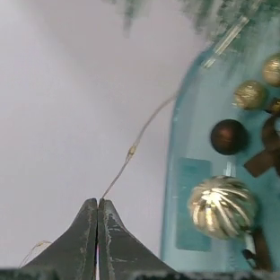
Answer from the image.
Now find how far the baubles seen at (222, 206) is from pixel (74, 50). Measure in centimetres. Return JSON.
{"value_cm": 38.5}
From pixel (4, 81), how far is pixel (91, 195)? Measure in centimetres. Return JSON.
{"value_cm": 25.2}
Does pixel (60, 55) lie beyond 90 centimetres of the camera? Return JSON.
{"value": false}
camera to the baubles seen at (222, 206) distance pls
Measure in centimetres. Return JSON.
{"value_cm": 39.4}
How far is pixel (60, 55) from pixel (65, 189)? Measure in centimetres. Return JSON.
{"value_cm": 23.8}
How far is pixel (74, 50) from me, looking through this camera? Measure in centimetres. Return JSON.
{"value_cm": 62.2}
